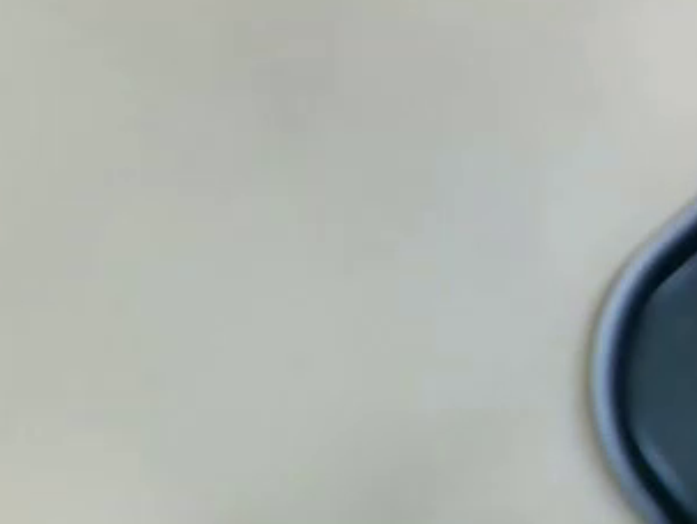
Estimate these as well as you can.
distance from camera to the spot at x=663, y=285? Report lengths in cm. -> 26.9 centimetres.
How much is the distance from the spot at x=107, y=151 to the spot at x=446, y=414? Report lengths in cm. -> 15.6 centimetres.
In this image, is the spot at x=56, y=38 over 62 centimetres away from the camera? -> No.
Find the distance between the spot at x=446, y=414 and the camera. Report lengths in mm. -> 274 millimetres.
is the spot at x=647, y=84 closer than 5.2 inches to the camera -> No.
